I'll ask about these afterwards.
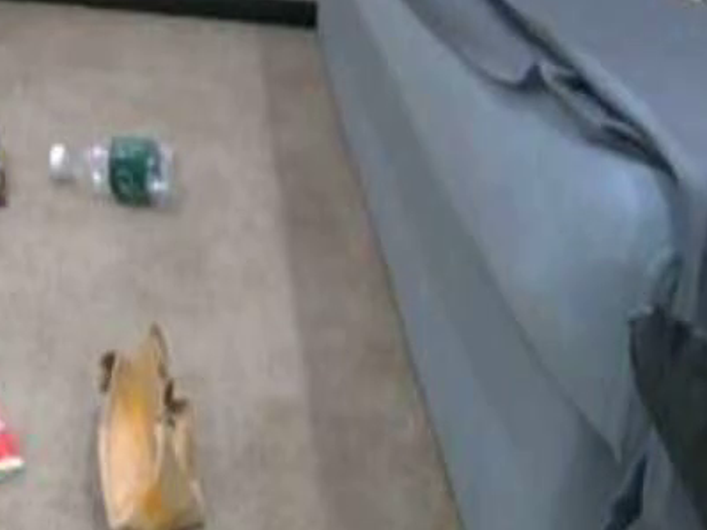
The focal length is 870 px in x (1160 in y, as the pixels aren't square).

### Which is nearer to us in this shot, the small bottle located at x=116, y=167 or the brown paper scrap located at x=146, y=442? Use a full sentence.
Of the brown paper scrap located at x=146, y=442 and the small bottle located at x=116, y=167, the one nearer the lens is the brown paper scrap.

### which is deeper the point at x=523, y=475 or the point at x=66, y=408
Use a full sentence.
Ranking the point at x=523, y=475 and the point at x=66, y=408 by depth, the farther comes out as the point at x=66, y=408.

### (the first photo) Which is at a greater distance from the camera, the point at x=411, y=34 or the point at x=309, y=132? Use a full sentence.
Of the point at x=411, y=34 and the point at x=309, y=132, the camera is farther from the point at x=309, y=132.

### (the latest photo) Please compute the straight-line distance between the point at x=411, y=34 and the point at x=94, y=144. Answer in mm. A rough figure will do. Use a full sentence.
The 3D distance between the point at x=411, y=34 and the point at x=94, y=144 comes to 588 mm.

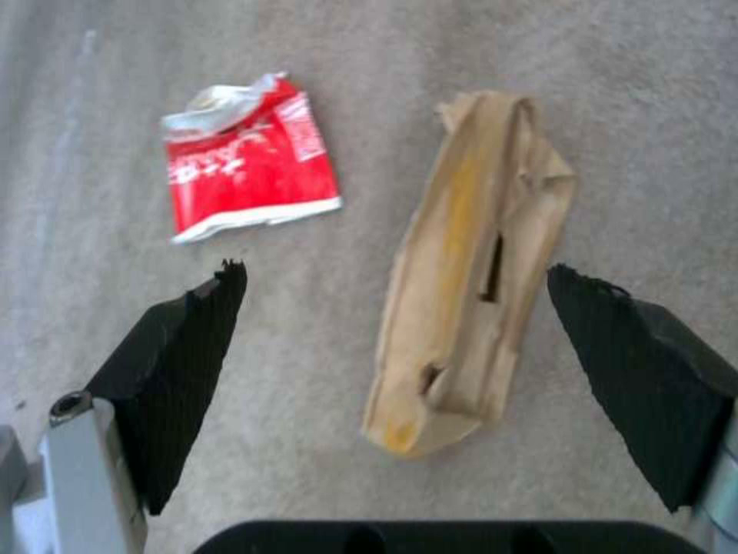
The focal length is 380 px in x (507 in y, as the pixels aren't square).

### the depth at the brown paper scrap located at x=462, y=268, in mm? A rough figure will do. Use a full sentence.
The brown paper scrap located at x=462, y=268 lies at roughly 212 mm from the camera.

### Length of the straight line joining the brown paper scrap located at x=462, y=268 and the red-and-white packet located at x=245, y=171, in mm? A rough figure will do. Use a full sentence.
The 3D distance between the brown paper scrap located at x=462, y=268 and the red-and-white packet located at x=245, y=171 comes to 203 mm.

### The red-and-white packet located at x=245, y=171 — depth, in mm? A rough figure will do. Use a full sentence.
Looking through the camera, the red-and-white packet located at x=245, y=171 is about 320 mm away.

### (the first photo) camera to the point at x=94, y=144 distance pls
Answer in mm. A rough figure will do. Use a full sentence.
The point at x=94, y=144 sits 1283 mm from the camera.

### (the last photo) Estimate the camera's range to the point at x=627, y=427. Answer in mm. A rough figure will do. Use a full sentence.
The z-distance from the camera to the point at x=627, y=427 is 93 mm.

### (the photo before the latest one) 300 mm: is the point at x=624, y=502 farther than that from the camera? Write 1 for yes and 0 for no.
1

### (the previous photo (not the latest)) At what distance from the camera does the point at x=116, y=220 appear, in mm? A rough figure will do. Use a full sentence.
The depth of the point at x=116, y=220 is 1106 mm.

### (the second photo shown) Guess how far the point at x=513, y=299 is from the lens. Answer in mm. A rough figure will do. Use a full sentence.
In camera coordinates, the point at x=513, y=299 has a depth of 252 mm.

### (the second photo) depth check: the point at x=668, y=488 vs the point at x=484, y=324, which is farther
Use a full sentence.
When the point at x=668, y=488 and the point at x=484, y=324 are compared by camera distance, the farther is the point at x=484, y=324.

